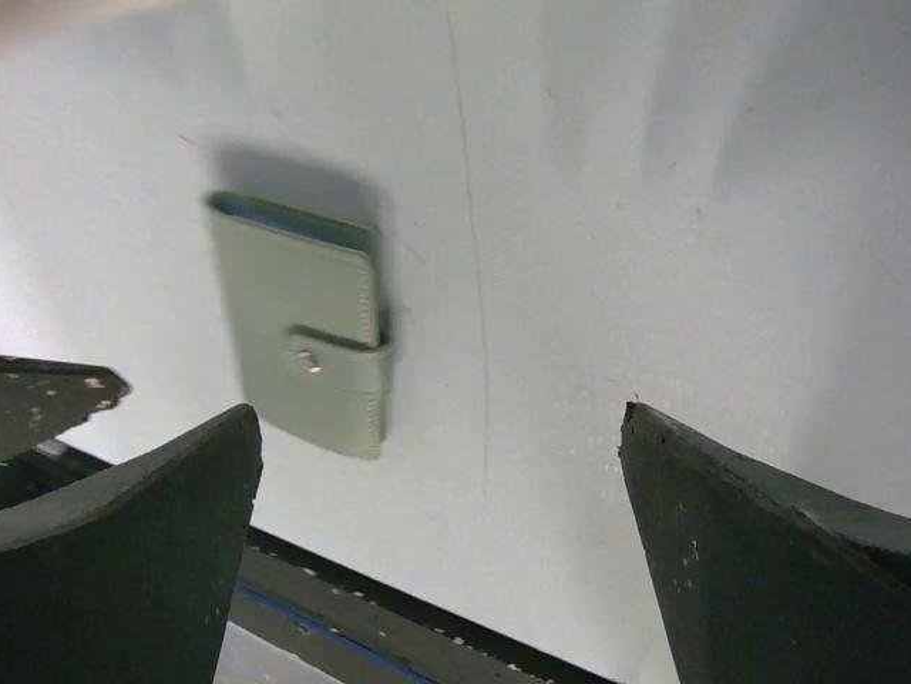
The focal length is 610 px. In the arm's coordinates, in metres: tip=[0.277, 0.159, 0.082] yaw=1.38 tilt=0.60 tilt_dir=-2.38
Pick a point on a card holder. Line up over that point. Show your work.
Card holder: at (296, 257)
Where the gripper would land: (540, 302)
Offset right in the image ≈ -0.093 m
Offset up in the image ≈ 0.000 m
Image right, in the arm's axes = (cos(yaw), sin(yaw)) = (cos(1.38), sin(1.38)) = (0.190, 0.982)
Image up, in the arm's axes = (-sin(yaw), cos(yaw)) = (-0.982, 0.190)
Move = offset right × image right + offset up × image up = -0.093 × (0.190, 0.982) + 0.000 × (-0.982, 0.190) = (-0.018, -0.091) m
Target = tip + move = (0.277, 0.159) + (-0.018, -0.091) = (0.259, 0.068) m
Distance to move = √((-0.018)² + (-0.091)²) = 0.093 m
Lined up before moving (within 0.02 m)? 0.093 ≥ 0.02, so no
